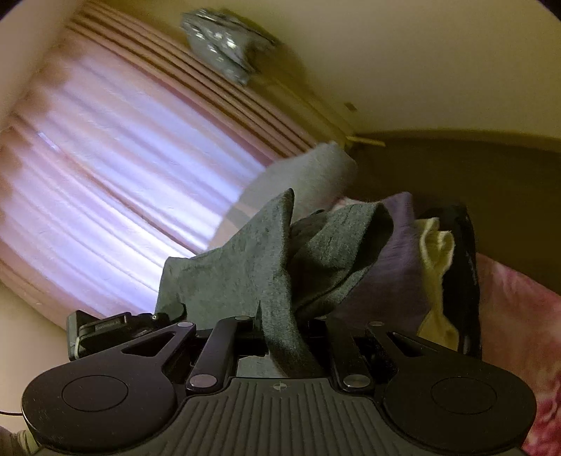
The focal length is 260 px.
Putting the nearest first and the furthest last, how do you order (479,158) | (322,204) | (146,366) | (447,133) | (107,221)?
(146,366)
(322,204)
(479,158)
(447,133)
(107,221)

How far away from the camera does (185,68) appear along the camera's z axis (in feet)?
4.140

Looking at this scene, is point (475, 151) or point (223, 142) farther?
point (223, 142)

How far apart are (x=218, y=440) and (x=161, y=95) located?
172.9cm

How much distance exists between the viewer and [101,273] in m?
1.617

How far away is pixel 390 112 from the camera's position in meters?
1.547

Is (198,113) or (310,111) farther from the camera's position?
(310,111)

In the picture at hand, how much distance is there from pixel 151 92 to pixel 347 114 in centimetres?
146.8

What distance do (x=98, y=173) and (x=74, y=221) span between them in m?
0.410

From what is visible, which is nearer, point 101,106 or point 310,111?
point 101,106

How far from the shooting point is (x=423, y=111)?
1267 mm

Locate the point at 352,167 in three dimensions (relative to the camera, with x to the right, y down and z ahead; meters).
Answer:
(0.217, -0.213, 0.674)

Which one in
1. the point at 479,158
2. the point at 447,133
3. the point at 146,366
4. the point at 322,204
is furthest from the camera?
the point at 447,133

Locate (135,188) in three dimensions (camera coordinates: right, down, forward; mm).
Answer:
(-893, -366, 1499)

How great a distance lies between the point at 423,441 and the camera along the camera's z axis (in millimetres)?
35

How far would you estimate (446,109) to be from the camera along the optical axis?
1.094 meters

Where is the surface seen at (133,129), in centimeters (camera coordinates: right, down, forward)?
(-88.4, -73.3, 136.7)

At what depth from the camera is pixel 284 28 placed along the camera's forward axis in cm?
131.5

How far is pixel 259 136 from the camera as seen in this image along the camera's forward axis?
61.08 inches

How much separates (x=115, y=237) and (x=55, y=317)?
0.999 metres

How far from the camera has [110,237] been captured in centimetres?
156.6

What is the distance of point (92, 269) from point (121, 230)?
41.3cm

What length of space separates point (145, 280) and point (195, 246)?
0.462 meters
